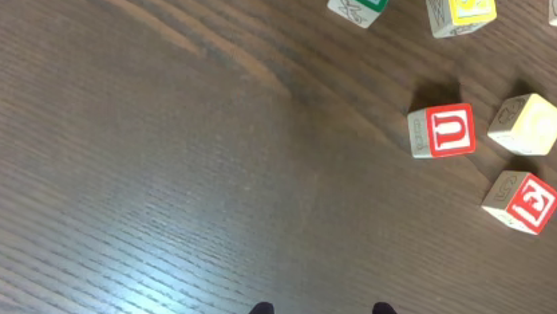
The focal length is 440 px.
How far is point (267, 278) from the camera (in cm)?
28.0
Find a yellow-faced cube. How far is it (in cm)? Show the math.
Position in the image: (530, 120)
Edge pixels: (501, 109), (554, 141)
Span in the image = sqrt((554 - 501)^2 + (141 - 109)^2) = 62 px
Physical span: about 3.8 cm
Depth = focal length * physical span / span in the image = 440 * 3.8 / 62 = 27.0 cm
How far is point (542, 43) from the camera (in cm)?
30.6
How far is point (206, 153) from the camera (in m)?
0.272
